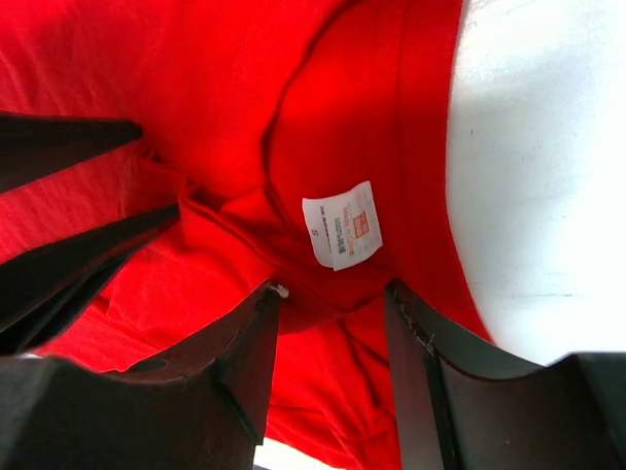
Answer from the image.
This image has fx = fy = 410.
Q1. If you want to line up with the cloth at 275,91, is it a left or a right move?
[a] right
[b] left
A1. [b]

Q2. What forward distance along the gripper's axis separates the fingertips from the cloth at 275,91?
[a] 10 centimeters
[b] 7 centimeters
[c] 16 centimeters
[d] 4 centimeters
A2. [d]

